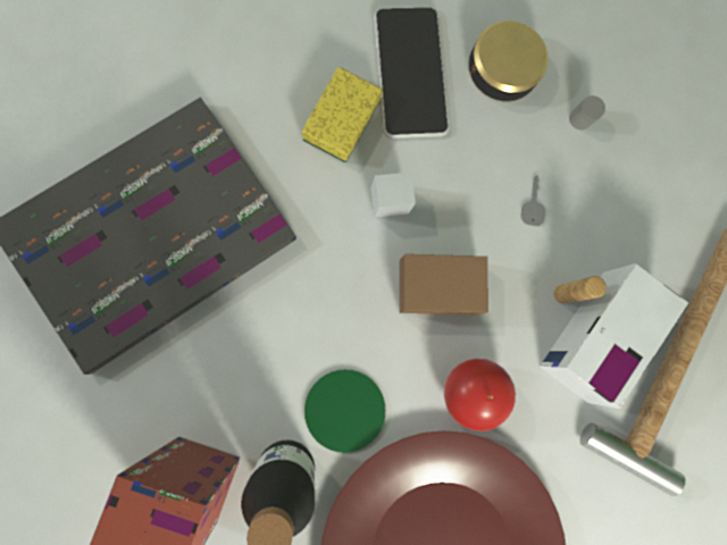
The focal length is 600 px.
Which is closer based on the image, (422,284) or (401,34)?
(422,284)

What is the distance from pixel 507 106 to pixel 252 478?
1.608 feet

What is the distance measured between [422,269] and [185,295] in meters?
0.24

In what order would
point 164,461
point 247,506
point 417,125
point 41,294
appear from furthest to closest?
point 417,125, point 41,294, point 164,461, point 247,506

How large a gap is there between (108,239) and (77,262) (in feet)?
0.13

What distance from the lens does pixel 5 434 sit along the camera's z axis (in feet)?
1.98

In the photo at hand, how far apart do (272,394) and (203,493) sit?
18.5 centimetres

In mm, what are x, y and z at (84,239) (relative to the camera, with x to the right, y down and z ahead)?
(-287, -34, 614)

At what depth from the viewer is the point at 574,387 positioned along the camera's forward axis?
2.086 feet

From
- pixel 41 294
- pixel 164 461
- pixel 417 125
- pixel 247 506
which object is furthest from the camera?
pixel 417 125

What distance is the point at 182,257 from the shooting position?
62.0 cm

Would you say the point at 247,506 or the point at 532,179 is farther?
the point at 532,179

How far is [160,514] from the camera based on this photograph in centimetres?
42.1

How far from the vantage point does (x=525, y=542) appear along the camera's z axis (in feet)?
2.04

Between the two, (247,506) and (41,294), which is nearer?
(247,506)

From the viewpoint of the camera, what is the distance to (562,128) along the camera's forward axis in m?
0.70

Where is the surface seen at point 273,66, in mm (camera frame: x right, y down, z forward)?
(-102, -234, 678)

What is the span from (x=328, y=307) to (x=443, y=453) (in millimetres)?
195

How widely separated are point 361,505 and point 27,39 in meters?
0.62

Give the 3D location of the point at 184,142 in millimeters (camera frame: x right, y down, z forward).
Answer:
(-190, -138, 636)

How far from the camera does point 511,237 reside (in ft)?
2.21

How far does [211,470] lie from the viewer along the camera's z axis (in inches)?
20.66

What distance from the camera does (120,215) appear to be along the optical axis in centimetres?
62.1
